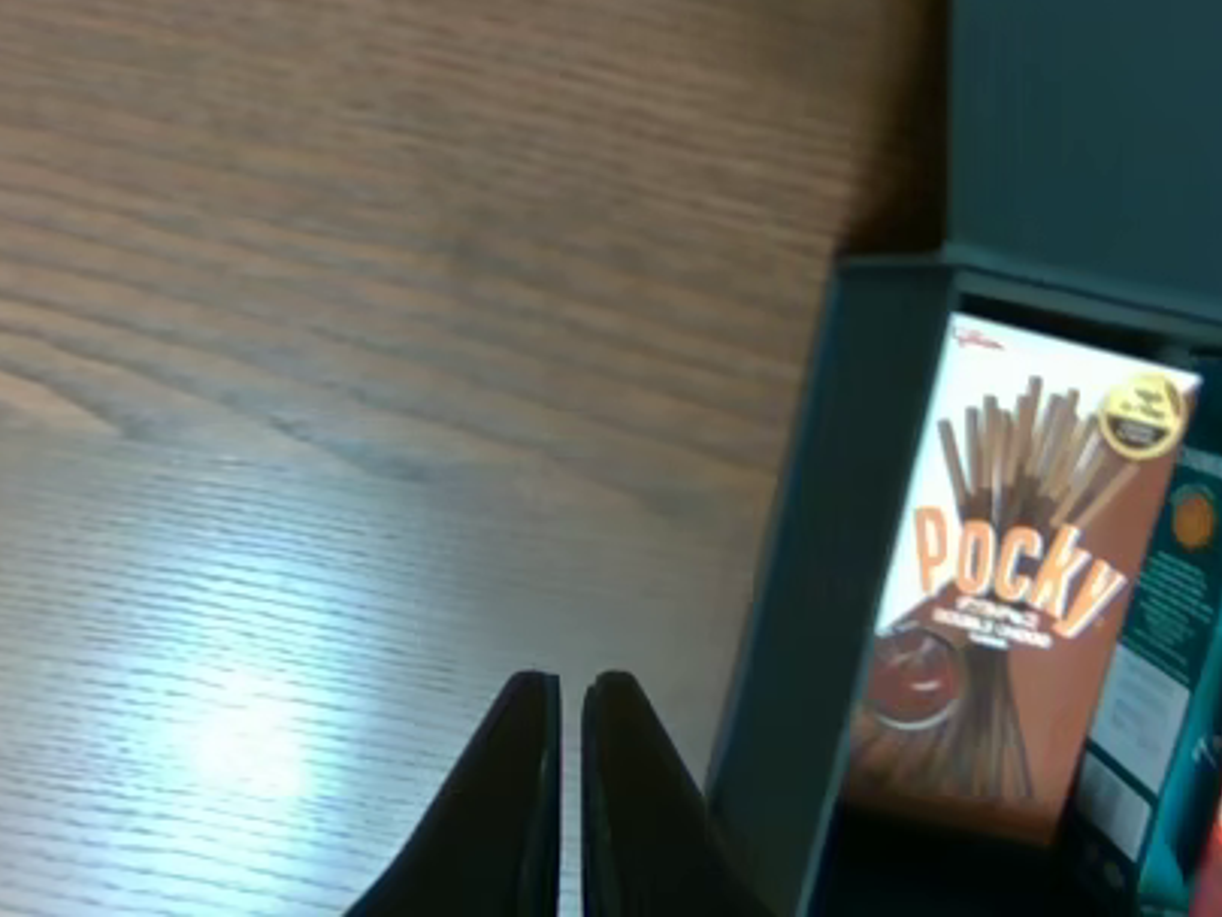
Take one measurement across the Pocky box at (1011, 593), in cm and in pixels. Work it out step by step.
Real size: about 14.7 cm
Opposite edges: (952, 823), (1076, 342)
Apparent size = sqrt((1076 - 952)^2 + (823 - 342)^2) = 497 px
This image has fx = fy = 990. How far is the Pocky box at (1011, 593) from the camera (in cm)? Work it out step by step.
Distance = focal length * real size / apparent size = 990 * 14.7 / 497 = 29.3 cm
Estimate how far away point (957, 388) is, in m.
0.277
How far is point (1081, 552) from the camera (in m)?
0.282
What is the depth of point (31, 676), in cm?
30.4
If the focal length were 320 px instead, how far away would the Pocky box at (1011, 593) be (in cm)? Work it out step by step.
Distance = focal length * real size / apparent size = 320 * 14.7 / 497 = 9.5 cm
